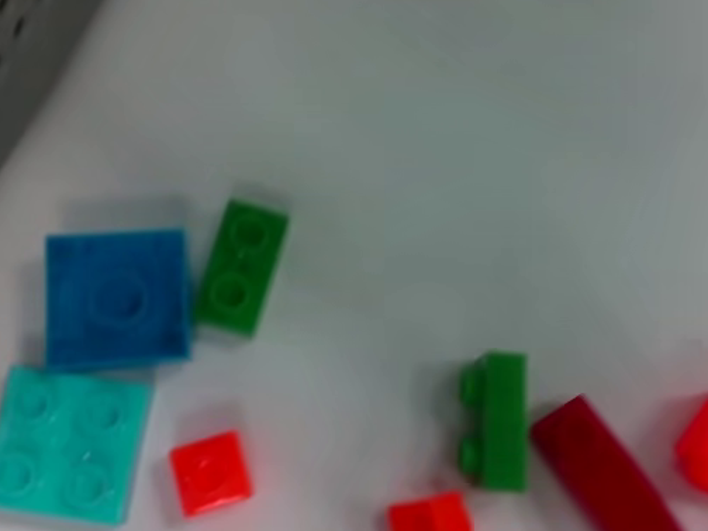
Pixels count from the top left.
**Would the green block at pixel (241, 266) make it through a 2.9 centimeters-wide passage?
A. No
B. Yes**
B

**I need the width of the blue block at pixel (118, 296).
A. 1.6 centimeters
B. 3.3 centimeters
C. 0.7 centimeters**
B

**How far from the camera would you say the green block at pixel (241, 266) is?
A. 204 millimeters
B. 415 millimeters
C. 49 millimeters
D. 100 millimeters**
A

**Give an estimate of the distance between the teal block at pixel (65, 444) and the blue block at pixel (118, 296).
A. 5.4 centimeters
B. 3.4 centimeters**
B

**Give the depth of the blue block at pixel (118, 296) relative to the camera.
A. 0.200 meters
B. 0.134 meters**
A

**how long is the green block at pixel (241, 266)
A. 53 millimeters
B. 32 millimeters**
B

